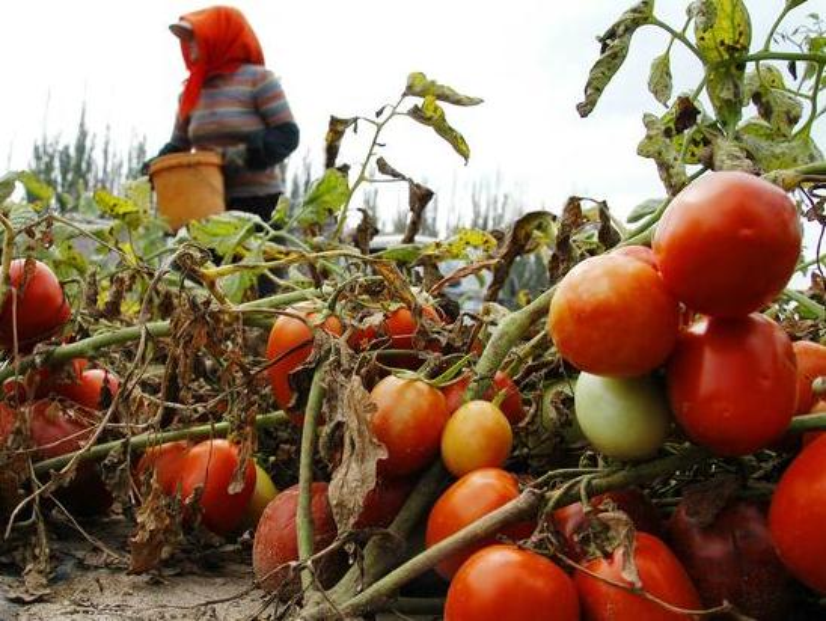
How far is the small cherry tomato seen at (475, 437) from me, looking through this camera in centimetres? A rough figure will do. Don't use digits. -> seventy-seven centimetres
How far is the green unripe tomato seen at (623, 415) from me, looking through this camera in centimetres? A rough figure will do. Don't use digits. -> seventy-one centimetres
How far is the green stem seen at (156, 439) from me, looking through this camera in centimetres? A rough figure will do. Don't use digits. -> ninety-one centimetres
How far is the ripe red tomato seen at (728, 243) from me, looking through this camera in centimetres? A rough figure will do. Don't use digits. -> sixty-seven centimetres
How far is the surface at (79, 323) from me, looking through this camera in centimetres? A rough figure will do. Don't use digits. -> one hundred one centimetres
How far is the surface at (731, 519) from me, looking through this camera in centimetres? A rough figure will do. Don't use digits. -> seventy-three centimetres
